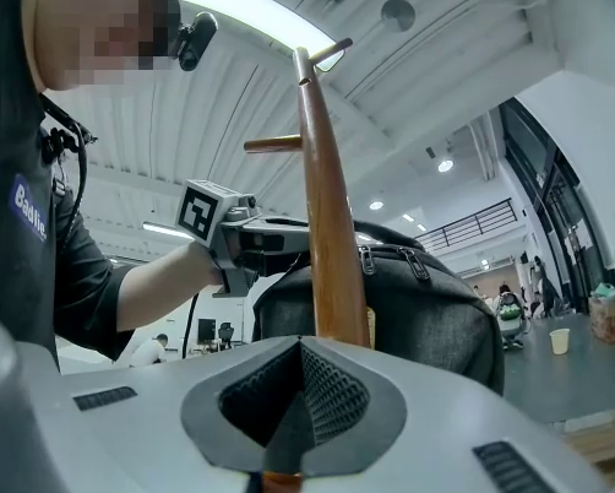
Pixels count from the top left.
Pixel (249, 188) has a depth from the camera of 2.369 m.
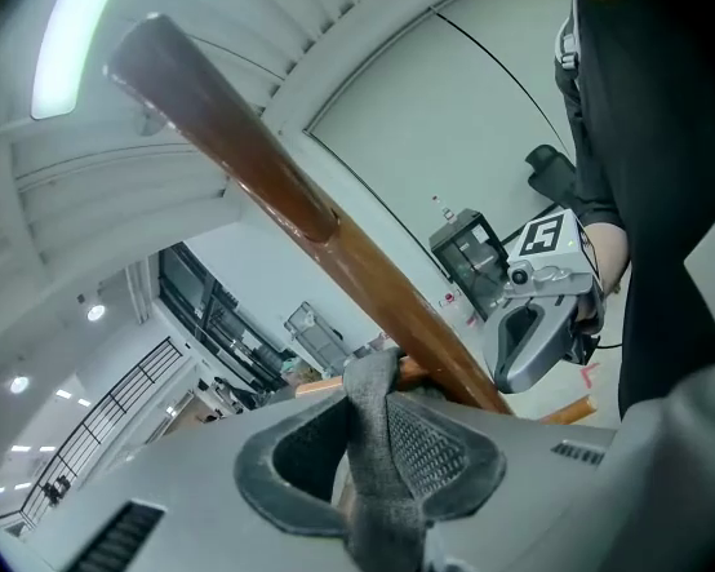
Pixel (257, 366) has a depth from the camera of 3.759 m.
